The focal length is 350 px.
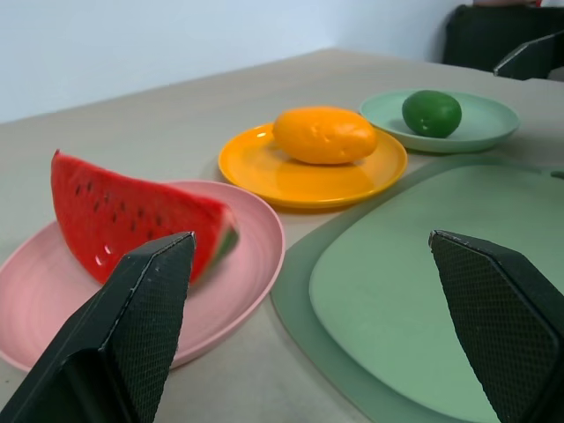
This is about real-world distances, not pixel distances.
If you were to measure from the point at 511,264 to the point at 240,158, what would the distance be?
0.34 meters

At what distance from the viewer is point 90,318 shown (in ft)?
0.20

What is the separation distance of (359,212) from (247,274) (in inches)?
4.62

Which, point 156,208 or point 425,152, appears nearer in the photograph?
point 156,208

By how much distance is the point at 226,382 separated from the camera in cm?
18.3

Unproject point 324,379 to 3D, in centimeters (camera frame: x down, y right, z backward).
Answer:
(8.7, 2.2, -18.0)

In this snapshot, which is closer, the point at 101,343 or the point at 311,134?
the point at 101,343

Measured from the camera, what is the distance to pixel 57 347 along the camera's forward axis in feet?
0.19

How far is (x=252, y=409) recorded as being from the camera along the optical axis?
17.1 centimetres

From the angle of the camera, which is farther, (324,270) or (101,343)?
(324,270)

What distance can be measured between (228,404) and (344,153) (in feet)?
0.84

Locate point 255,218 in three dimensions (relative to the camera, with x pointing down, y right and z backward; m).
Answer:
(0.004, -0.022, -0.279)

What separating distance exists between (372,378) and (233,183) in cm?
21.2

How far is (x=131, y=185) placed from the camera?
21.8 cm

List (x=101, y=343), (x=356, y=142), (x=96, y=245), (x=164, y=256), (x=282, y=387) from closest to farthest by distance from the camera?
(x=101, y=343), (x=164, y=256), (x=282, y=387), (x=96, y=245), (x=356, y=142)

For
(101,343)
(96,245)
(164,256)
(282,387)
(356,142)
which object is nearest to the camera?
(101,343)

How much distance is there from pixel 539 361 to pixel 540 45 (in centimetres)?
30.7

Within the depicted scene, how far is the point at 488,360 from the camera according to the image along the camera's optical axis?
75 millimetres

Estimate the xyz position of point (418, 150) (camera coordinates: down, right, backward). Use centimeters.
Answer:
(-7.2, 15.5, -39.3)

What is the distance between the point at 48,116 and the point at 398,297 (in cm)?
65.1

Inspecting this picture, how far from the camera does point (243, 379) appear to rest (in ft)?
0.60

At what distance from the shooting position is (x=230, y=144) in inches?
15.58

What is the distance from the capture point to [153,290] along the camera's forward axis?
7.3 centimetres
